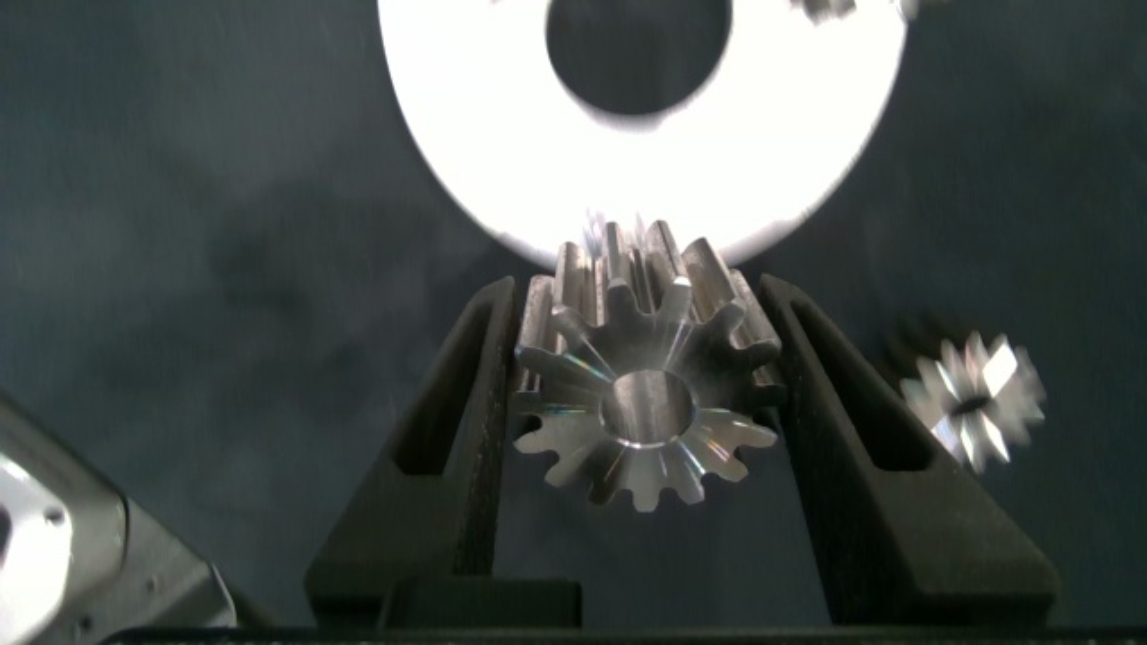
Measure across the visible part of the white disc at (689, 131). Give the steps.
Actual size ≈ 13.1 cm
Opposite edges: (411, 131), (871, 131)
Size in pixels = 871 - 411 = 460 px
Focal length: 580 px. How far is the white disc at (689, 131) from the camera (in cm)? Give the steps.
Distance = focal length * actual size / size in pixels = 580 * 13.1 / 460 = 16.5 cm
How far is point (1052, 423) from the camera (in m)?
0.204
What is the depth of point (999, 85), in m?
0.163
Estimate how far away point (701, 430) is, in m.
0.105
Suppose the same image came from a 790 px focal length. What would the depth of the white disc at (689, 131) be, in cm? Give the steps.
Distance = focal length * actual size / size in pixels = 790 * 13.1 / 460 = 22.5 cm
